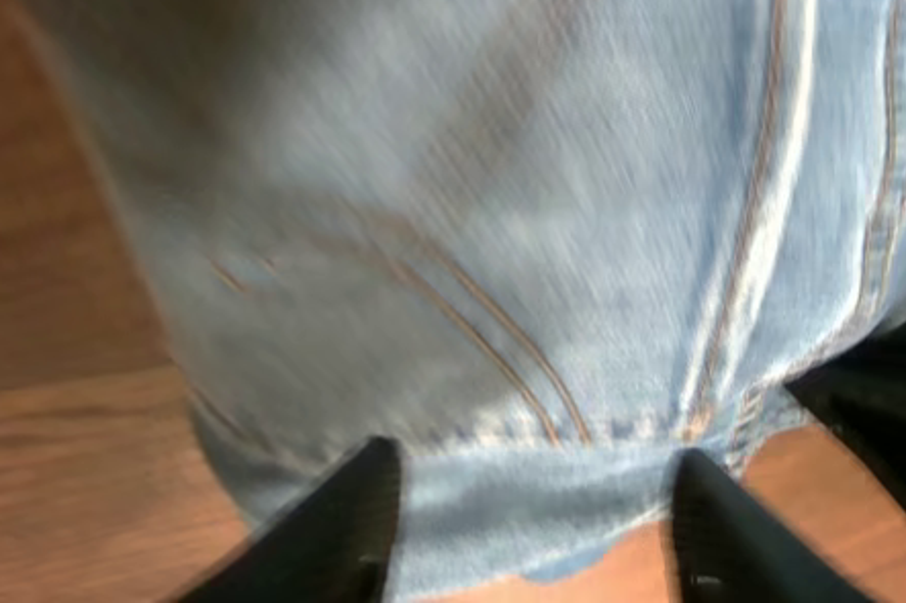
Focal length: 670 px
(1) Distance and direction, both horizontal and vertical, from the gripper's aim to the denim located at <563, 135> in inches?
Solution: 0.3 to the right, then 0.8 up
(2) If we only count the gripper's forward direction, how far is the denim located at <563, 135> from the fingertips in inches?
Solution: 3.7
